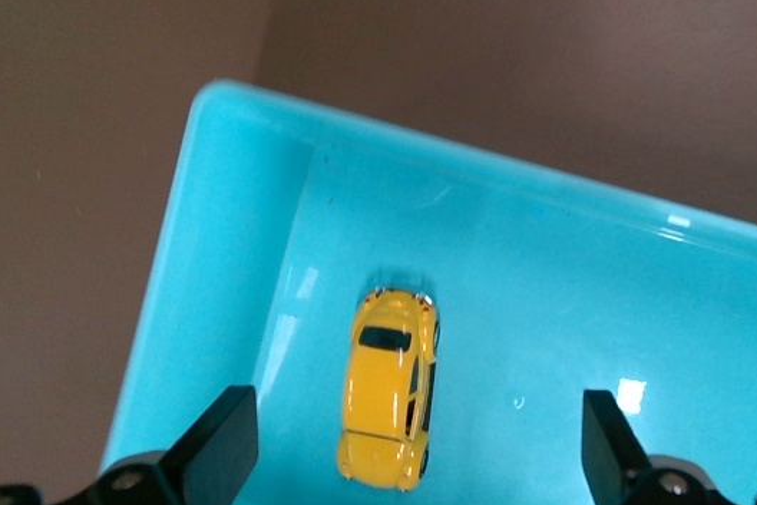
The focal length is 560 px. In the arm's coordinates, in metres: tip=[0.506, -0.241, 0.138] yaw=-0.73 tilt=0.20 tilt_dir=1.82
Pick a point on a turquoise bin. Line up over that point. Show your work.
Turquoise bin: pixel (754, 347)
Where the gripper would land: (482, 306)
Gap right in the image ≈ 0.142 m
Gap up in the image ≈ -0.019 m
Image right, in the arm's axes = (cos(yaw), sin(yaw)) = (cos(-0.73), sin(-0.73)) = (0.745, -0.667)
Image up, in the arm's axes = (-sin(yaw), cos(yaw)) = (0.667, 0.745)
Move = gap right × image right + gap up × image up = 0.142 × (0.745, -0.667) + (-0.019) × (0.667, 0.745) = (0.093, -0.109) m
Goal = tip + move = (0.506, -0.241) + (0.093, -0.109) = (0.599, -0.350) m
Length of the move = √(0.093² + (-0.109)²) = 0.143 m
Already lined up (within 0.02 m)? 0.143 ≥ 0.02, so no
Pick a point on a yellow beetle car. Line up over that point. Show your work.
Yellow beetle car: pixel (382, 452)
Where the gripper would land: (482, 306)
Gap right in the image ≈ -0.051 m
Gap up in the image ≈ -0.074 m
Image right, in the arm's axes = (cos(yaw), sin(yaw)) = (cos(-0.73), sin(-0.73)) = (0.745, -0.667)
Image up, in the arm's axes = (-sin(yaw), cos(yaw)) = (0.667, 0.745)
Move = gap right × image right + gap up × image up = -0.051 × (0.745, -0.667) + (-0.074) × (0.667, 0.745) = (-0.087, -0.021) m
Goal = tip + move = (0.506, -0.241) + (-0.087, -0.021) = (0.419, -0.262) m
Length of the move = √((-0.087)² + (-0.021)²) = 0.089 m
Already lined up (within 0.02 m)? 0.089 ≥ 0.02, so no
